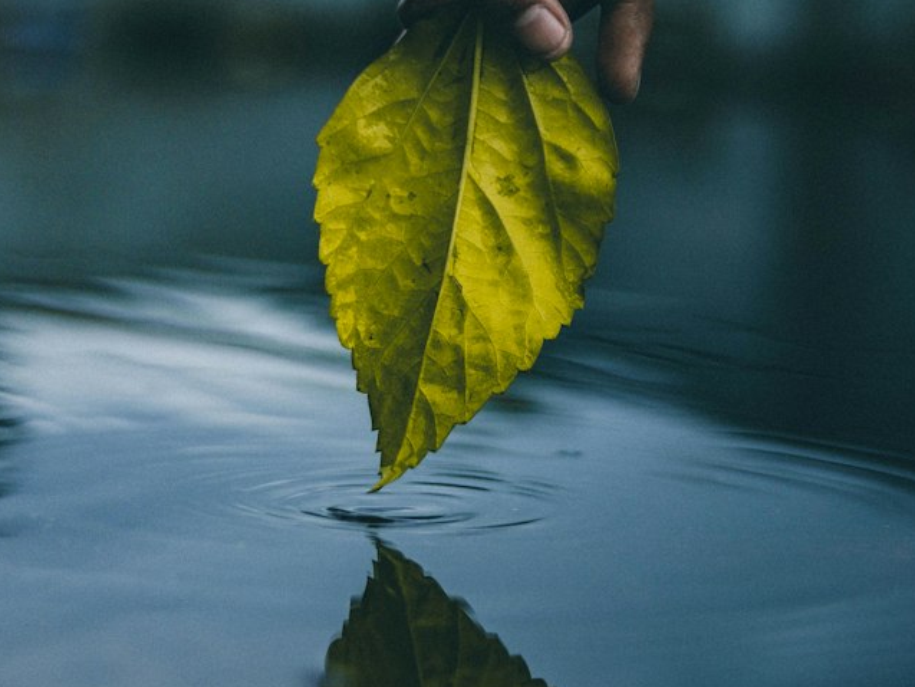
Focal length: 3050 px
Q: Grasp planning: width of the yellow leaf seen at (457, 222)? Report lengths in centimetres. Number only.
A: 8.7
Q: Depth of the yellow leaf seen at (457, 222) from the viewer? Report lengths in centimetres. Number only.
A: 93.3
